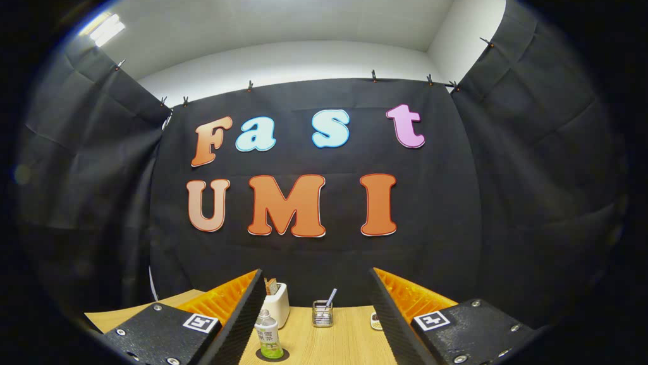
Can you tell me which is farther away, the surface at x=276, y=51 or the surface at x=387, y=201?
the surface at x=276, y=51
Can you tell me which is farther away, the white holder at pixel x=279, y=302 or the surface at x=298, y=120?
the surface at x=298, y=120
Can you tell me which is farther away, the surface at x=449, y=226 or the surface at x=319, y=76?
the surface at x=319, y=76
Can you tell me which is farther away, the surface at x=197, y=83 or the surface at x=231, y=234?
the surface at x=197, y=83
